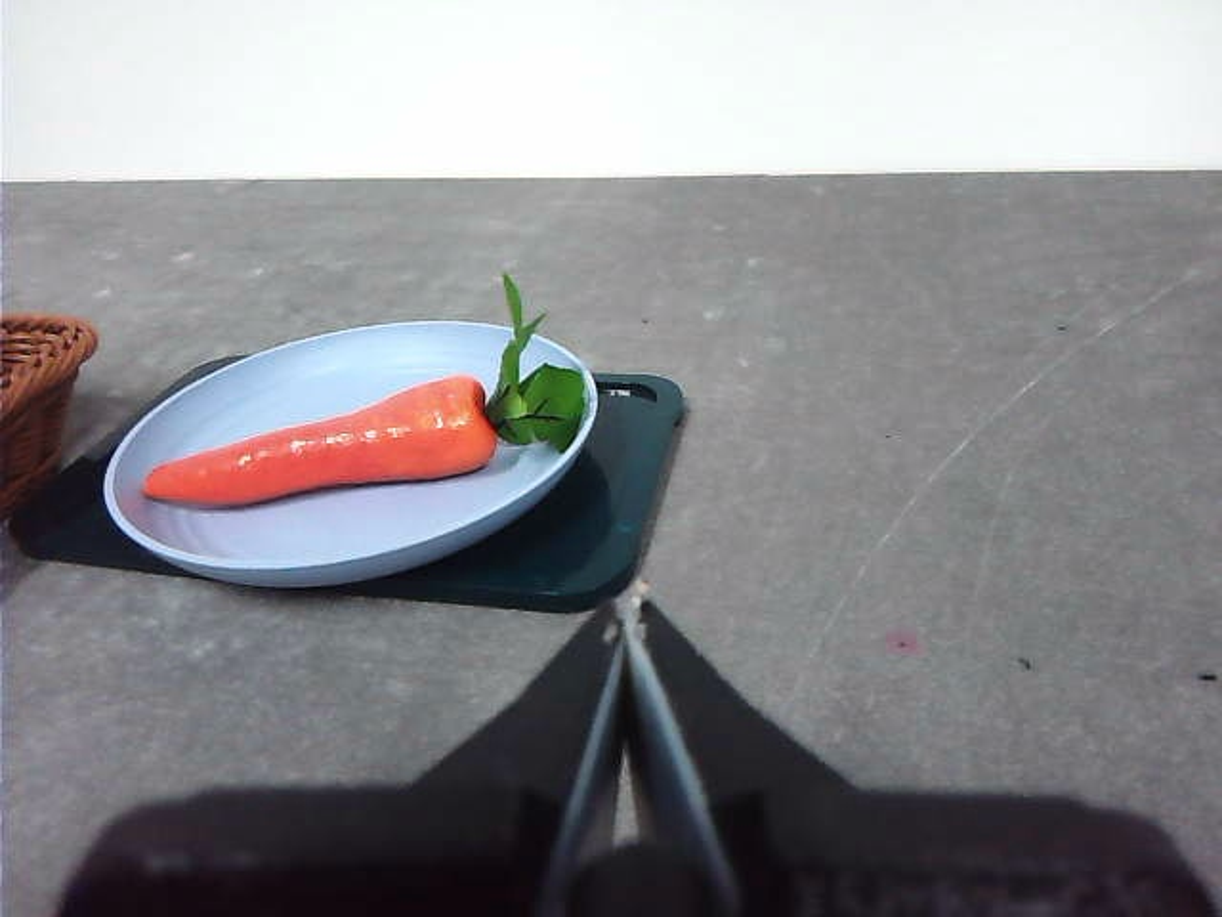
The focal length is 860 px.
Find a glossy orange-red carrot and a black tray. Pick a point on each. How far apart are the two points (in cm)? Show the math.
Glossy orange-red carrot: at (430, 430), depth: about 34.6 cm
Black tray: at (569, 553), depth: about 32.3 cm
Difference in the image plane: about 7.4 cm
Depth difference = 34.6 - 32.3 = 2.3 cm
Straight-line distance = sqrt(difference in the image plane^2 + depth difference^2) = sqrt(7.4^2 + 2.3^2) = 7.7 cm
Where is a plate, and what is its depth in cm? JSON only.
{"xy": [337, 535], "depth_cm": 34.0}
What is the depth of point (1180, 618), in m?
0.28
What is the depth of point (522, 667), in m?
0.29
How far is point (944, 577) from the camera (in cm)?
30.7
